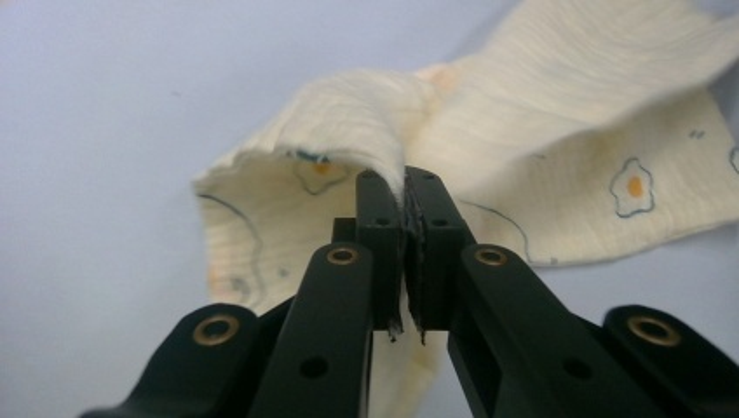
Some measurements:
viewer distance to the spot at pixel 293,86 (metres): 0.211
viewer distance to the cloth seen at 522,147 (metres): 0.172
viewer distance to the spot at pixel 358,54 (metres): 0.219
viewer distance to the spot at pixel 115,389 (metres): 0.155
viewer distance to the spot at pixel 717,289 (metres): 0.177
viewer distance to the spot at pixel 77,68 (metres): 0.211
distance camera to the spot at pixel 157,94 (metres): 0.206
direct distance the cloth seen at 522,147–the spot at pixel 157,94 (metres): 0.192
